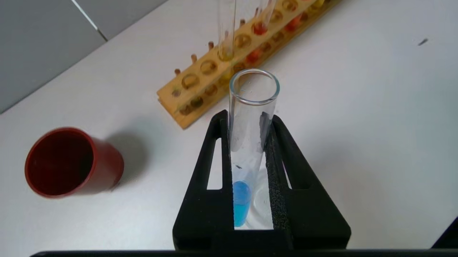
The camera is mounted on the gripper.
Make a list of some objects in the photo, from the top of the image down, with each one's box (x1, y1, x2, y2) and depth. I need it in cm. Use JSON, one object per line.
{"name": "wooden test tube rack", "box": [157, 0, 342, 129], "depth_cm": 29.0}
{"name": "red cup", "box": [25, 127, 124, 198], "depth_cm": 31.7}

